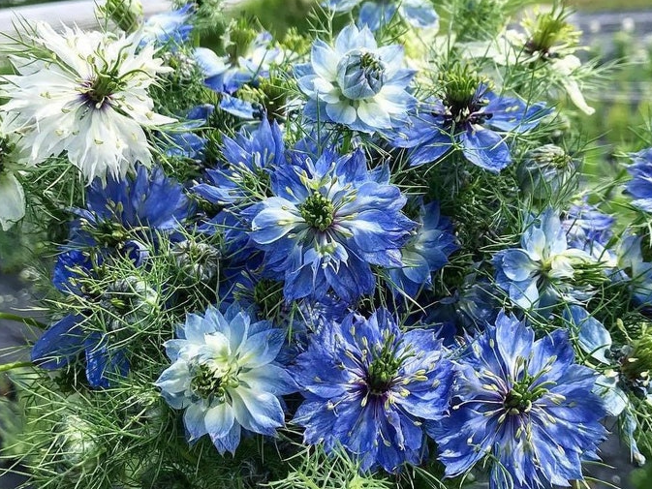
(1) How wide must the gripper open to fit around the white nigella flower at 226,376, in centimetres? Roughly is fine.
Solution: 3 centimetres.
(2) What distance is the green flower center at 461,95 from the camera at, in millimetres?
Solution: 294 millimetres.
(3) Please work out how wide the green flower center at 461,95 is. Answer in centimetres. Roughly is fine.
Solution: 1 centimetre.
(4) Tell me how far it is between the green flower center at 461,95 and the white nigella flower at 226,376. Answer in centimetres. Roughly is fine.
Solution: 10 centimetres.
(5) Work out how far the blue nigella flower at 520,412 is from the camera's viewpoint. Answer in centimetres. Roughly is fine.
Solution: 27 centimetres.
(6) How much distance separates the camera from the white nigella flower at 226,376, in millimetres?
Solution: 262 millimetres.
